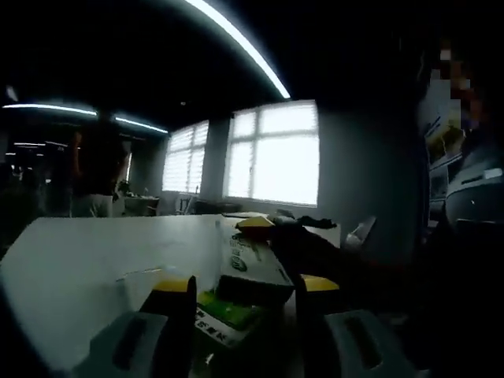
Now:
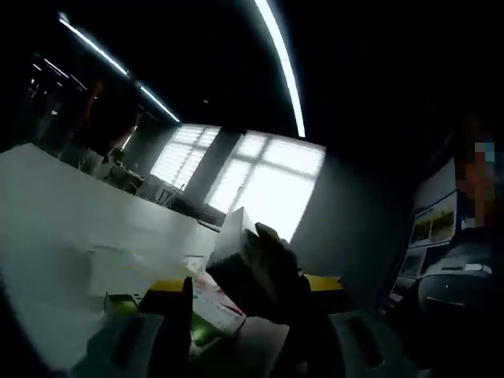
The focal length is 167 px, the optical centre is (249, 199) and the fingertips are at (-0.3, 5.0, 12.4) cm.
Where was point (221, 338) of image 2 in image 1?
[263, 317]
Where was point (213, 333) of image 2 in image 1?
[254, 314]
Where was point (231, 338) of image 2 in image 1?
[276, 314]
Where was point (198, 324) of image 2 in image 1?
[238, 308]
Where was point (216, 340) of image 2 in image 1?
[258, 321]
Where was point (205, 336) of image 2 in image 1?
[246, 318]
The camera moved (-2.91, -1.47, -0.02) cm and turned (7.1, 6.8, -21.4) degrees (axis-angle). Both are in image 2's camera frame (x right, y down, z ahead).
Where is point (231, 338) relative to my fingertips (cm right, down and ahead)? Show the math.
Match in image 1: (276, 314)
Lens distortion: noticeable, but triangulation still works here
Without the rotation = (276, 314) rotated by (-7.1, -6.8, 21.4) degrees = (206, 346)
Parallax in x = 206 - 231 = -25 px
Pixels from centre = 206 - 249 = -43 px
Depth = (focal length × move right - pixels from centre × move ahead) / parallax = (167 × (-2.91) - (-43) × (-0.02)) / (-25) = (-485.97 - 0.86) / (-25) = -486.83 / (-25) = 19.5 cm
Right of the camera ≈ -2.9 cm
Down from the camera ≈ 22.1 cm
From the fingertips = (right, down, depth) - fingertips = (-2.9, 22.1, 19.5) - (-0.3, 5.0, 12.4) = (-2.6, 17.1, 7.1) cm
Between the fingers? no
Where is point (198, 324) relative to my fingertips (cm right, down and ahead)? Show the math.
Match in image 1: (238, 308)
Lens distortion: too large to triangulate
Depth ≈ 18.3 cm
Right of the camera ≈ -7.5 cm
Down from the camera ≈ 18.3 cm
From the fingertips = (right, down, depth) - fingertips = (-7.5, 18.3, 18.3) - (-0.3, 5.0, 12.4) = (-7.2, 13.3, 5.9) cm
Between the fingers? no
